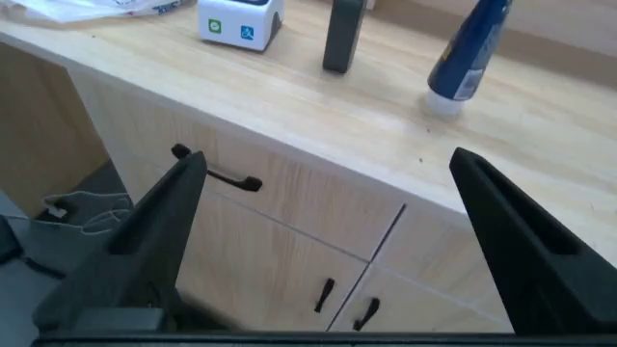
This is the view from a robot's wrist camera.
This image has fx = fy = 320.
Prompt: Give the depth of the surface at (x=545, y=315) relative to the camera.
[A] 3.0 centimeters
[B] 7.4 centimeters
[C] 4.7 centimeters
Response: B

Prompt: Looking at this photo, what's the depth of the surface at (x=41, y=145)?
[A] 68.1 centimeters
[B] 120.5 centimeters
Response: B

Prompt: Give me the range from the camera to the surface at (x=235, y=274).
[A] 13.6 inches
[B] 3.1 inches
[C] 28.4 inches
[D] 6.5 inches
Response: C

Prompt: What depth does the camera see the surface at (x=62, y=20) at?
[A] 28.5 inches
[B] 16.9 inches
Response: B

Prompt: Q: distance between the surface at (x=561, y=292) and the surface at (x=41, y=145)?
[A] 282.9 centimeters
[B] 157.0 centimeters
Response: B

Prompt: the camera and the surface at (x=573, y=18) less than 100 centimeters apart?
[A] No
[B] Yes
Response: B

